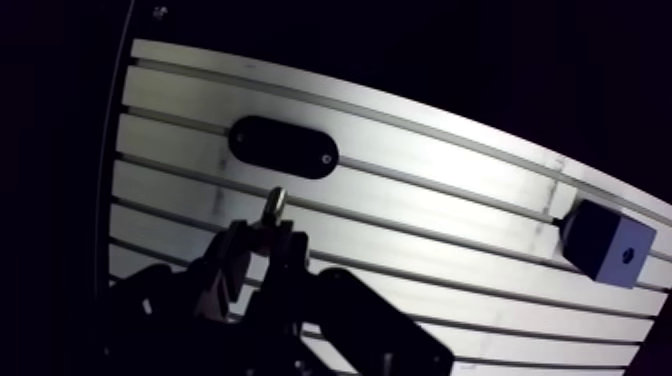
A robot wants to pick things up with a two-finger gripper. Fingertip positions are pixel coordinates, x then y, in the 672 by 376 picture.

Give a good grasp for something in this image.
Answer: [[579, 276], [617, 206]]

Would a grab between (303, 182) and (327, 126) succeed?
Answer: Yes

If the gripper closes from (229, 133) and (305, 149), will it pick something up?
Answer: No

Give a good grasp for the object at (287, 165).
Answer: [[275, 179], [292, 111]]

